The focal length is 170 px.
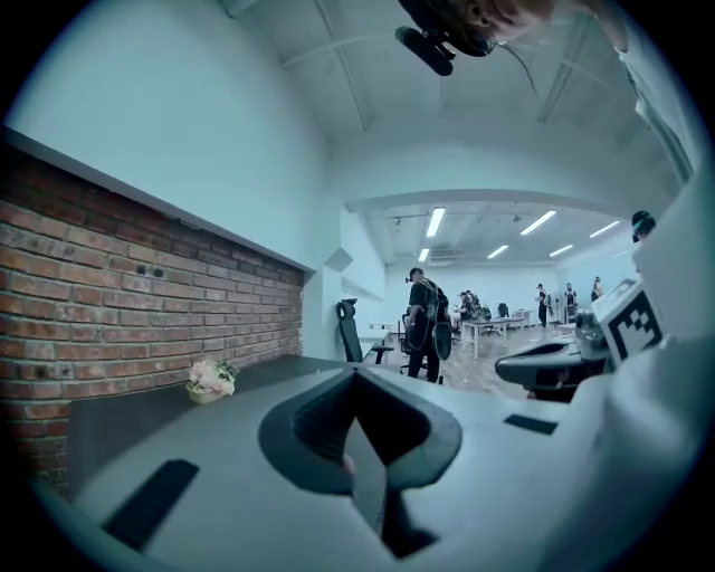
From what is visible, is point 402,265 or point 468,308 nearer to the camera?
point 468,308

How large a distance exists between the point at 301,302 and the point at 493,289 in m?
5.632

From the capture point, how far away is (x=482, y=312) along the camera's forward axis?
3911 millimetres

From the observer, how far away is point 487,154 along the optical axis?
4.029ft

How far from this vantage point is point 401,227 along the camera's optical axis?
3910mm

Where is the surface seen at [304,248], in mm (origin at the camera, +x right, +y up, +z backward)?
(-404, 291, -1242)

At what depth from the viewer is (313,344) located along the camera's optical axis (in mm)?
1347

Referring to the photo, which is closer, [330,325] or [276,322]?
[276,322]

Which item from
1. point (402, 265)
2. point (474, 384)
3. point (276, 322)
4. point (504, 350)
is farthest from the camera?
point (402, 265)

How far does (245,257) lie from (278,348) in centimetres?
64.3

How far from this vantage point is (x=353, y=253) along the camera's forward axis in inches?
70.05

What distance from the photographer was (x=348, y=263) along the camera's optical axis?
1.747 m

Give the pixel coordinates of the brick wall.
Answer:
(146,303)

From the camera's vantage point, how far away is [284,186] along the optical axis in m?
0.988

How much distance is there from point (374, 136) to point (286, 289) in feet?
6.401

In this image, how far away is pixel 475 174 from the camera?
1250 millimetres

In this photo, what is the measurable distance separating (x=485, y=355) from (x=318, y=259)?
13.138 ft

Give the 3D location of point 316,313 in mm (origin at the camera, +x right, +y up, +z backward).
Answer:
(-337, -226, -1375)
